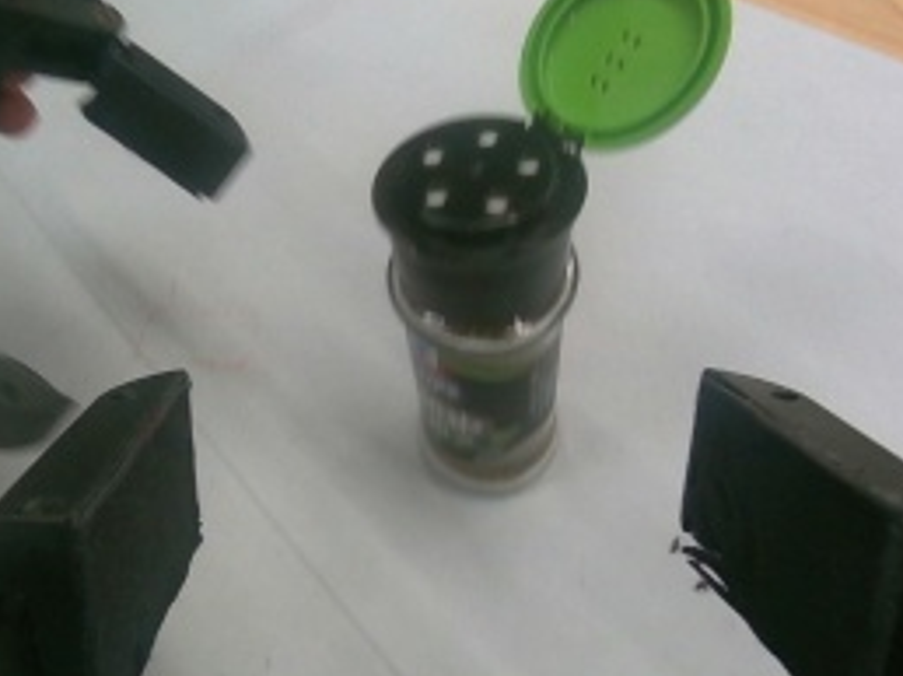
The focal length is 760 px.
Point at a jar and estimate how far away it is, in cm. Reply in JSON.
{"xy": [484, 355], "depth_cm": 16.3}
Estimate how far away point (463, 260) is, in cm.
14.3
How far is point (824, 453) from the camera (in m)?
0.077
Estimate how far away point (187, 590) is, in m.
0.219
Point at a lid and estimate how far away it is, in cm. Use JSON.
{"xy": [624, 50], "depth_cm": 15.0}
